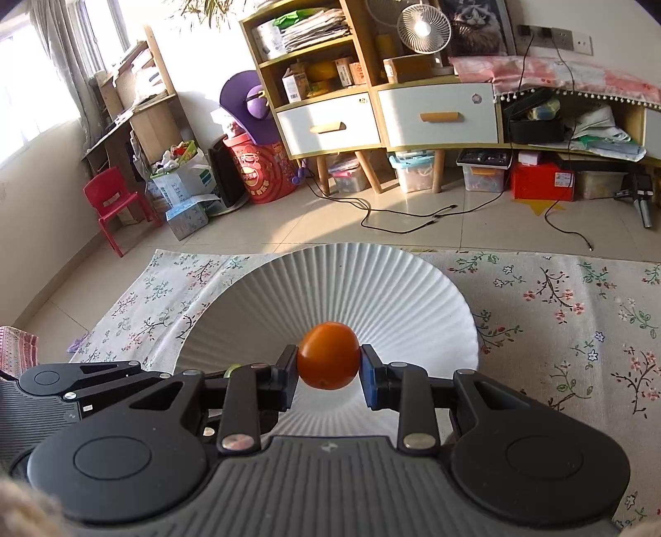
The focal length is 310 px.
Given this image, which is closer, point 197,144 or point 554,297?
point 554,297

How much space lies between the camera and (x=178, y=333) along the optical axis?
0.289 meters

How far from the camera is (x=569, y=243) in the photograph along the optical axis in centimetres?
63.8

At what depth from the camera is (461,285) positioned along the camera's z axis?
0.234 m

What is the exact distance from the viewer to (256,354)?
0.748 ft

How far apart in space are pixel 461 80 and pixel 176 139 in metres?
1.532

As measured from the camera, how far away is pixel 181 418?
61 mm

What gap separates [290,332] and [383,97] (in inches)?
33.13

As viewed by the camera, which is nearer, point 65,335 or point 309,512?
point 309,512

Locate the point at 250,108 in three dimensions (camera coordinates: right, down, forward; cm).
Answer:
(-30.0, -67.0, 103.2)

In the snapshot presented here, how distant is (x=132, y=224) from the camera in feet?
6.255

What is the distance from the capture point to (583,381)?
13.8 centimetres

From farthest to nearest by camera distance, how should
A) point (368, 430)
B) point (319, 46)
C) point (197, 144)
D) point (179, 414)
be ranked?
point (197, 144) → point (319, 46) → point (368, 430) → point (179, 414)

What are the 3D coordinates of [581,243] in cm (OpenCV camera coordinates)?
(69.3, -10.4, 62.4)

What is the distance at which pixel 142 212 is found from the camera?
184.5 cm

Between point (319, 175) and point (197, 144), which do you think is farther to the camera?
point (197, 144)

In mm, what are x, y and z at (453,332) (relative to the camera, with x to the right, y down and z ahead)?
(75, 31, 171)

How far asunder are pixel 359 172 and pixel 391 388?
1.095 metres

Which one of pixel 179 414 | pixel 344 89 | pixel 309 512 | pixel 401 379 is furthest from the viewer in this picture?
pixel 344 89

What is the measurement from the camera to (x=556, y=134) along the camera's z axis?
631mm

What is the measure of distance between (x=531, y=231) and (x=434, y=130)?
1.364 feet

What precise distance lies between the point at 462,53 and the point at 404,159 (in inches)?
18.50

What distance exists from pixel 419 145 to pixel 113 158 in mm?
1904
